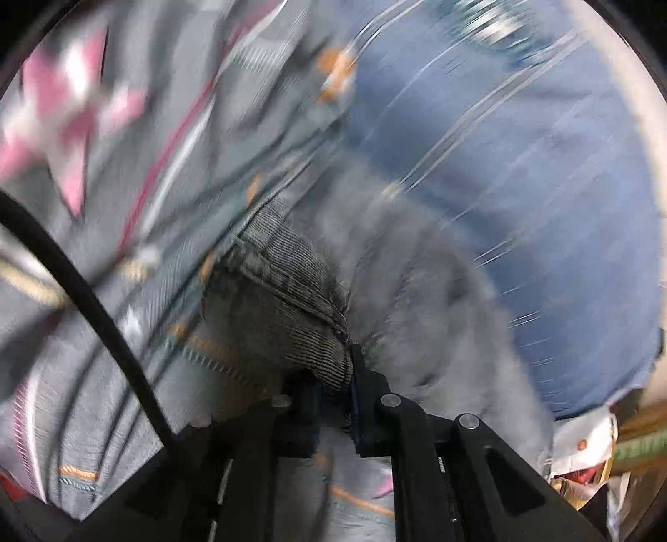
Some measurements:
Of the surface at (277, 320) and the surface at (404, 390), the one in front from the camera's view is the surface at (277, 320).
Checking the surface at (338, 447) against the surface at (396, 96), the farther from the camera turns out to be the surface at (396, 96).
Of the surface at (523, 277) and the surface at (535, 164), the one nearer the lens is the surface at (535, 164).
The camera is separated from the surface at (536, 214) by 10.1 inches.
